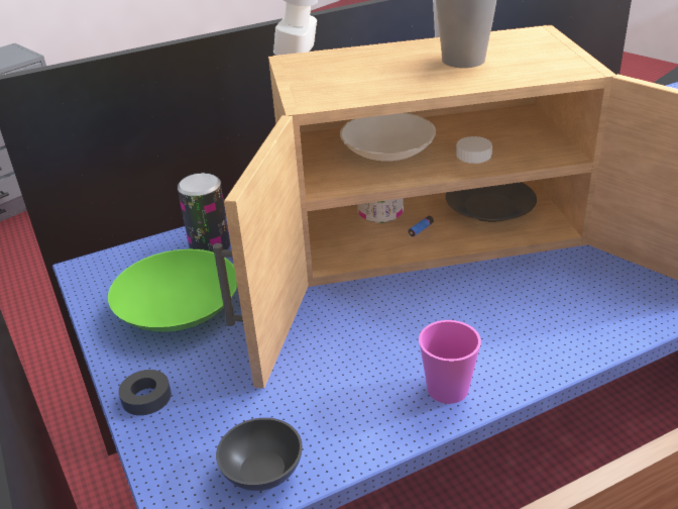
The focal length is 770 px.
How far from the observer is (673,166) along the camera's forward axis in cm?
103.9

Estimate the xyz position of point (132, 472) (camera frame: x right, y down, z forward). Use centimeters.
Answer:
(-23.5, 24.8, 88.1)

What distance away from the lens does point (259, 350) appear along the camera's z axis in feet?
3.10

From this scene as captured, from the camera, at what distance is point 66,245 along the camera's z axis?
57.79 inches

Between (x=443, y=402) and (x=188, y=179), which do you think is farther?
(x=188, y=179)

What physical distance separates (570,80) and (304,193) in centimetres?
39.5

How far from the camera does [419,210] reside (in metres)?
1.28

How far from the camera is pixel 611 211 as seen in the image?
1.14 metres

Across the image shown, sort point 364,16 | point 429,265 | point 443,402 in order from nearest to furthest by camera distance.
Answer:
point 443,402
point 429,265
point 364,16

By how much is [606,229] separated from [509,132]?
0.701 feet

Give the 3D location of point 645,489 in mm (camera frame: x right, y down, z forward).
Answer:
(287, 220, 715)

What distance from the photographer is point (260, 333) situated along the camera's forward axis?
0.94 m

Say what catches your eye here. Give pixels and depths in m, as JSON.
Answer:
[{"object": "cup", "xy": [447, 373], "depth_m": 0.902}, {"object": "cap", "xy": [474, 149], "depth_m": 1.133}, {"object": "bowl", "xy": [259, 453], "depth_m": 0.888}]

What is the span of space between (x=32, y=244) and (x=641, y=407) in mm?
1903

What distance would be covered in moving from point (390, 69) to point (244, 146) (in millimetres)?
505

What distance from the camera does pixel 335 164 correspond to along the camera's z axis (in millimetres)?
1158

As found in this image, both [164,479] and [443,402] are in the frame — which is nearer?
[164,479]

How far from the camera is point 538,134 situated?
120.3 centimetres
